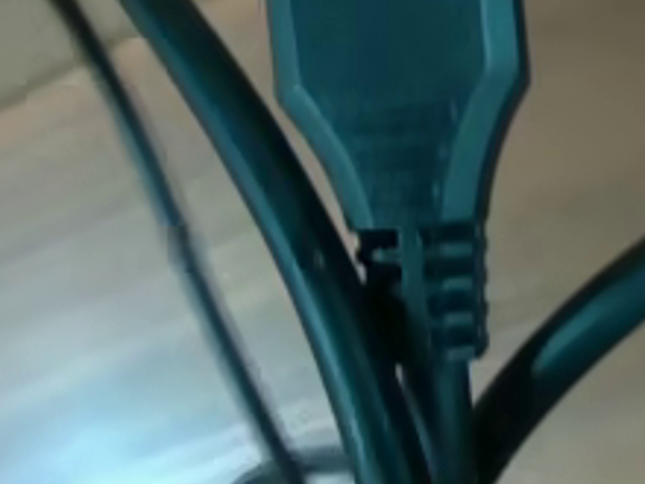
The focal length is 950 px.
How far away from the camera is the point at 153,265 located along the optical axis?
52.9cm

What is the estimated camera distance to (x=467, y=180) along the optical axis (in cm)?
7.9

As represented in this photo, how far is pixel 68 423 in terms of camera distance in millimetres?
538

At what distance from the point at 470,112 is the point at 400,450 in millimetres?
28

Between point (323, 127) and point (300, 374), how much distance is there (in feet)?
1.328

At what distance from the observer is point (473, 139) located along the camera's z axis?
78 mm

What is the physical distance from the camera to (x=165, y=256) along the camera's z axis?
1.727 ft

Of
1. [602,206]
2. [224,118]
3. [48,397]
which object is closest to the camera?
[224,118]

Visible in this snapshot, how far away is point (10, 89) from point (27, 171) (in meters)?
0.048

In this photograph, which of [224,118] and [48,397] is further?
[48,397]

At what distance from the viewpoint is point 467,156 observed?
0.078 meters

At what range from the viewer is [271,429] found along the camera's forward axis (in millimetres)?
481

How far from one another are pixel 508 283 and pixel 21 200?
0.299 m

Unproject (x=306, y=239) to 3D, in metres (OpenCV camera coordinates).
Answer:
(-0.001, 0.000, 0.076)

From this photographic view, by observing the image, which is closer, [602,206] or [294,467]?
[602,206]

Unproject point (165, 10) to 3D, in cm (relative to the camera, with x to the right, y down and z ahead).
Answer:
(-1.4, -2.1, 8.8)

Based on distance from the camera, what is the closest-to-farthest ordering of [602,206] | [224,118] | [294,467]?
[224,118] < [602,206] < [294,467]

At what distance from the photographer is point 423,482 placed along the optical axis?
2.92 inches

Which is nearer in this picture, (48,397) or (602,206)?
(602,206)

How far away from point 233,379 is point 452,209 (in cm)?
42.6

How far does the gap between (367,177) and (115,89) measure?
19.70 inches

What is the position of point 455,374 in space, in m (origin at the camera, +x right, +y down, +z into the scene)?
(0.012, 0.011, 0.080)

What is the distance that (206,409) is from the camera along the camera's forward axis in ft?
1.640
